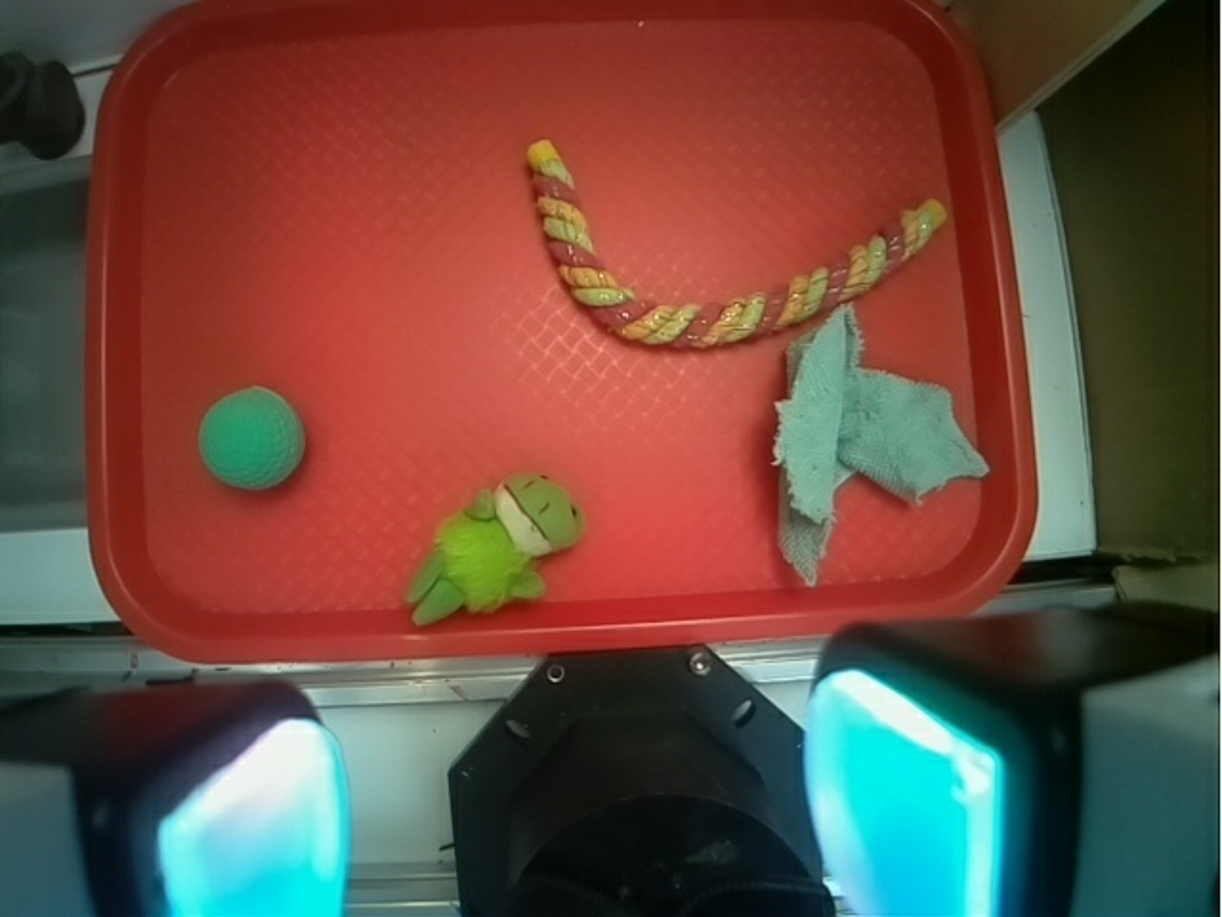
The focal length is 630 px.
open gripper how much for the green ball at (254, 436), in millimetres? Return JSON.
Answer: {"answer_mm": 39}
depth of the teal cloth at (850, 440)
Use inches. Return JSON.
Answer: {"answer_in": 10.3}
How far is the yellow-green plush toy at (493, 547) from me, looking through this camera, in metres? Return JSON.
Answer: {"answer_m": 0.239}
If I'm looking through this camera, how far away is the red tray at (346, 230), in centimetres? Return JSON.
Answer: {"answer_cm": 27.3}
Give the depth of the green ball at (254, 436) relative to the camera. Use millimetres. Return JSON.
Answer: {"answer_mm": 239}
